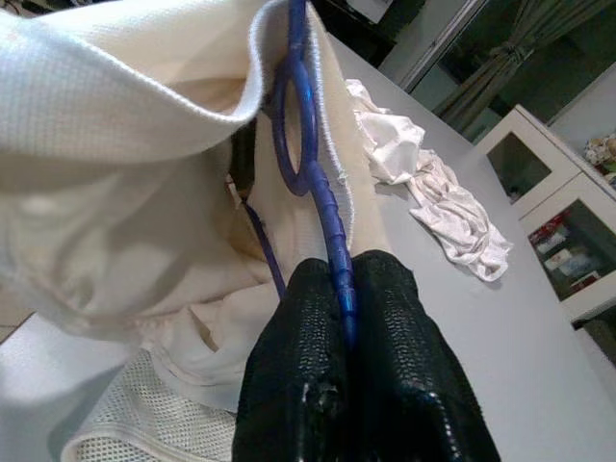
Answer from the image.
**Question:** Along the viewing direction, how far away is pixel [492, 248]?
**Answer:** 0.649 m

**Question:** How far away from the viewer does pixel [567, 271] sit?
**Answer:** 1.227 m

**Question:** What's the distance from my viewpoint to pixel [372, 149]?
**Answer:** 0.650 m

**Question:** Pixel [14, 406] is how far from the camera?
**Answer:** 0.201 m

**Question:** which is nearer, pixel [326, 213] or pixel [565, 237]
**Answer:** pixel [326, 213]

**Question:** distance camera pixel [144, 351]
**Answer:** 0.246 m

